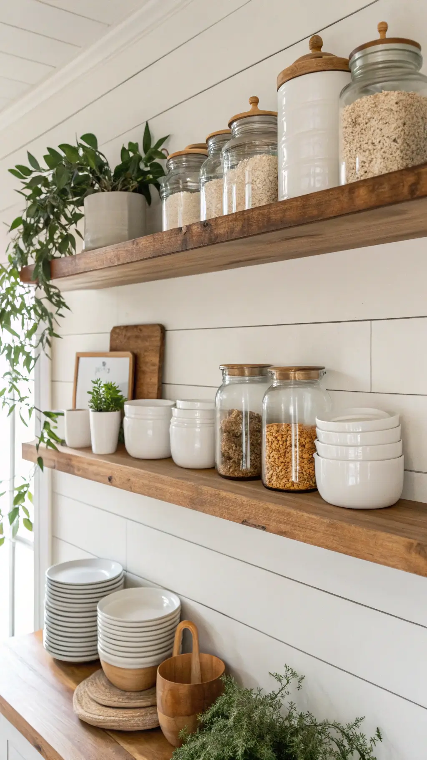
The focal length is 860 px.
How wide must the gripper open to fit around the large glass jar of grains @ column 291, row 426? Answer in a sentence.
The large glass jar of grains @ column 291, row 426 is roughly 0.09 m across.
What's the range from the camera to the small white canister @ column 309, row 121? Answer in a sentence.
As far as I can tell, the small white canister @ column 309, row 121 is 1.38 m from the camera.
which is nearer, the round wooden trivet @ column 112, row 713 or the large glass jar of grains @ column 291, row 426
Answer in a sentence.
Out of the round wooden trivet @ column 112, row 713 and the large glass jar of grains @ column 291, row 426, closest to the camera is the large glass jar of grains.
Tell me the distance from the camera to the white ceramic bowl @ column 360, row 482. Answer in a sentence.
The distance from the camera to the white ceramic bowl @ column 360, row 482 is 1.38 m.
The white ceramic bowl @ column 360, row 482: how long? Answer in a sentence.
In real life, the white ceramic bowl @ column 360, row 482 is about 0.14 m long.
